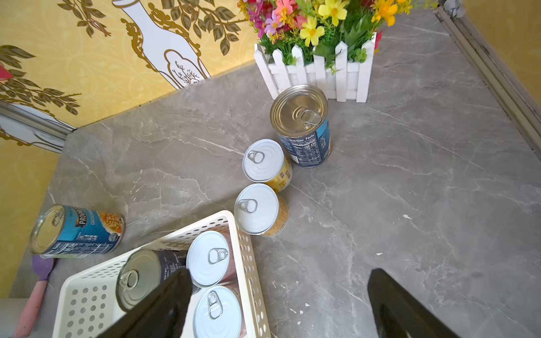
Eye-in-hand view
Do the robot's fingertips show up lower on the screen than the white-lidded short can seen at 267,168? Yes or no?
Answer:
yes
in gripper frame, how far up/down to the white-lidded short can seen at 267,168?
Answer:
down by 5.3 cm
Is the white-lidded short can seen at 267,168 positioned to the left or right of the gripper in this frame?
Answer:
left
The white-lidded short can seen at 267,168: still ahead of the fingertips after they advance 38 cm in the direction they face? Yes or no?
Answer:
no
